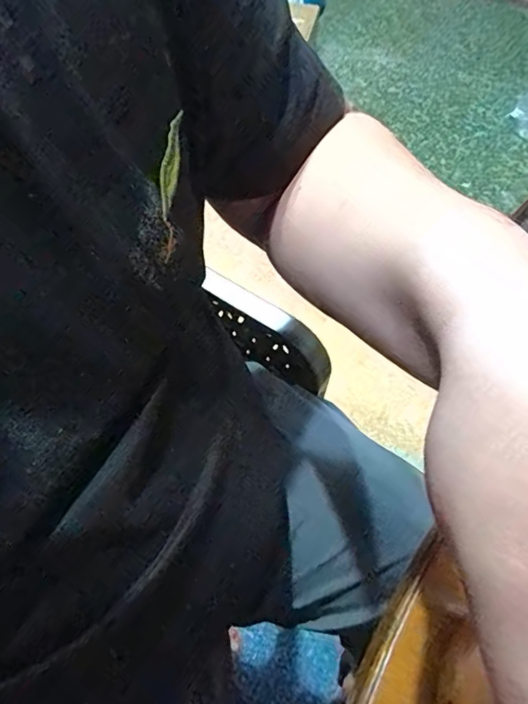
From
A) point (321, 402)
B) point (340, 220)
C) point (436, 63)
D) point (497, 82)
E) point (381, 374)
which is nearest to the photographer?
point (340, 220)

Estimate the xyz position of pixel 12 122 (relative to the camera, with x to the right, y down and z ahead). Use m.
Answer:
(-0.087, -0.079, 0.169)

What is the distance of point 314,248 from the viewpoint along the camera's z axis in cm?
28.2

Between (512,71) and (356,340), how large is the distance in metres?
1.636

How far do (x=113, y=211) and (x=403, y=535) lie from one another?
0.378 meters

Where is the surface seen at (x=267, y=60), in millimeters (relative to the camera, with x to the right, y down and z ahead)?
(2, -154, 259)

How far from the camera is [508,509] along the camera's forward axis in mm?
112

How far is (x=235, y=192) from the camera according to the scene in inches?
12.50

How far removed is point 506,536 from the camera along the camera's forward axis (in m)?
0.111

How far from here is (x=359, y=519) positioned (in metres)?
0.449

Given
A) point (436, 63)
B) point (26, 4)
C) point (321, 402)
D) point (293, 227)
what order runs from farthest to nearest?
point (436, 63) → point (321, 402) → point (293, 227) → point (26, 4)

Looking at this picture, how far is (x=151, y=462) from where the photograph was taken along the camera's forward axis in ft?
0.880

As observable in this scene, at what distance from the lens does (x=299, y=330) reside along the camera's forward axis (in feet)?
1.639

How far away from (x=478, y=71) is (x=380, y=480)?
2.299 meters

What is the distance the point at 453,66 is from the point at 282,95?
2438mm

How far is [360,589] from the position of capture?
43.1 centimetres

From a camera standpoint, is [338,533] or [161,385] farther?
[338,533]

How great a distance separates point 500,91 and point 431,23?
1.963ft

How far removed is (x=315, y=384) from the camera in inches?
20.62

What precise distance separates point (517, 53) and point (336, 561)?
8.057 feet

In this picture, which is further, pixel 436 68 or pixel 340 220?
pixel 436 68

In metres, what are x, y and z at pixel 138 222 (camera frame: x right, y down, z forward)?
(-0.056, -0.058, 0.218)

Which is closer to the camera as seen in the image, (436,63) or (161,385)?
(161,385)
